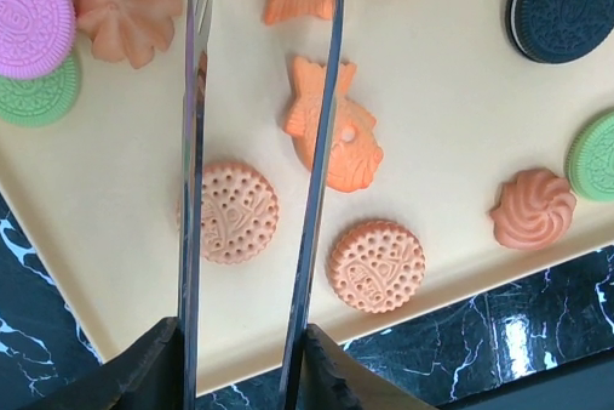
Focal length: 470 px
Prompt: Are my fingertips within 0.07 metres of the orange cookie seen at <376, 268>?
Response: nope

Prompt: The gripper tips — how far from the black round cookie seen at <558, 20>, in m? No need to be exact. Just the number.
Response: 0.19

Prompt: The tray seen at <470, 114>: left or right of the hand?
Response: right

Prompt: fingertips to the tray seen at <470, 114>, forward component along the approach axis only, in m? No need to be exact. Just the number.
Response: 0.12

